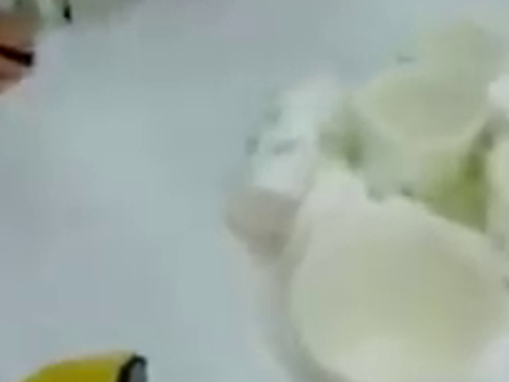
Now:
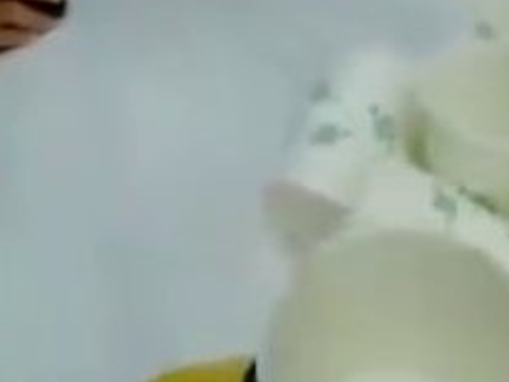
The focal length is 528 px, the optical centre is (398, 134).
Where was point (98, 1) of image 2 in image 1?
[64, 50]
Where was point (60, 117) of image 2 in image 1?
[41, 153]
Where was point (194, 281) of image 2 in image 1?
[175, 279]
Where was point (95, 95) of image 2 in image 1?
[71, 132]
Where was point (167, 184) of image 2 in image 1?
[144, 203]
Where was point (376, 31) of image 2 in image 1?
[315, 66]
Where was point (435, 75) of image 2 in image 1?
[365, 93]
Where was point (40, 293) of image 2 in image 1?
[39, 301]
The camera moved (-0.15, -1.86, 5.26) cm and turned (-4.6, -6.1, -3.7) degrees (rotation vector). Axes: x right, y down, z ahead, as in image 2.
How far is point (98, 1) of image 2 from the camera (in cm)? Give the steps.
Same point in image 1: (64, 50)
Lens distortion: too large to triangulate
Estimated depth: about 44.4 cm
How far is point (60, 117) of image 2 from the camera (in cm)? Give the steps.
Same point in image 1: (41, 153)
Lens distortion: too large to triangulate
Estimated depth: about 31.5 cm
